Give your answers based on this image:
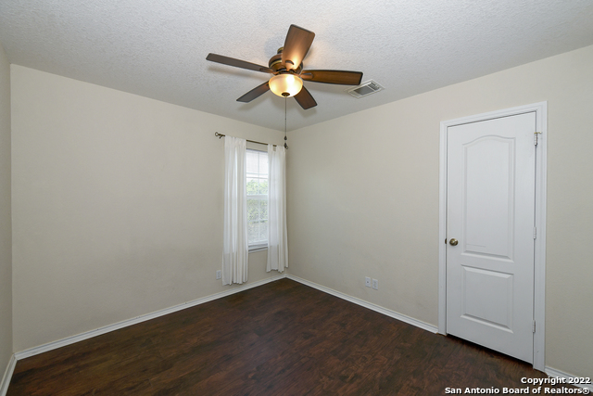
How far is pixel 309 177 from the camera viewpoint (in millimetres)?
4156

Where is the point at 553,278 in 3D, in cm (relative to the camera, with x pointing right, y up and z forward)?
(212, -66, 209)

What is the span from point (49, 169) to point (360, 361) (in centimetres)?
342

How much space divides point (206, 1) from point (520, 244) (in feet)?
10.1

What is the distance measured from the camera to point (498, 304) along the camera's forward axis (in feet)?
7.75

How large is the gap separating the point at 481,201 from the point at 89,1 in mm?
3395

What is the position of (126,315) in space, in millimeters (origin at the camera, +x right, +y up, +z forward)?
(-1920, -1329, 2861)

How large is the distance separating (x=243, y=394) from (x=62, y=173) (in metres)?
2.63

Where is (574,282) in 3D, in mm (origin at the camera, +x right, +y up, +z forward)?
(2191, -666, 2000)

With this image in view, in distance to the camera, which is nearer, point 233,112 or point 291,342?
point 291,342

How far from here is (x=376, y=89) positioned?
273 centimetres

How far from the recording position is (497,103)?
7.74 ft

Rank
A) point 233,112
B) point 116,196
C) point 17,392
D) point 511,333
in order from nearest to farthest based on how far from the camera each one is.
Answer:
1. point 17,392
2. point 511,333
3. point 116,196
4. point 233,112

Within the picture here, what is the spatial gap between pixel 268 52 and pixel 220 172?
2.02 meters

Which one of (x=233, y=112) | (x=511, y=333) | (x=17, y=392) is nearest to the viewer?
(x=17, y=392)

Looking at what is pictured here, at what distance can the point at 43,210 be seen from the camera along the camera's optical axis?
7.85 feet

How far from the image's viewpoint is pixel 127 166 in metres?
2.89

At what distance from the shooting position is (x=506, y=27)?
173cm

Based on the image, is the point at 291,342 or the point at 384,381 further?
the point at 291,342

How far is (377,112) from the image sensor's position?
3.23 m

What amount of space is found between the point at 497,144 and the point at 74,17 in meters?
3.46

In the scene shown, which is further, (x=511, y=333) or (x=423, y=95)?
(x=423, y=95)

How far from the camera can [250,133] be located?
403cm
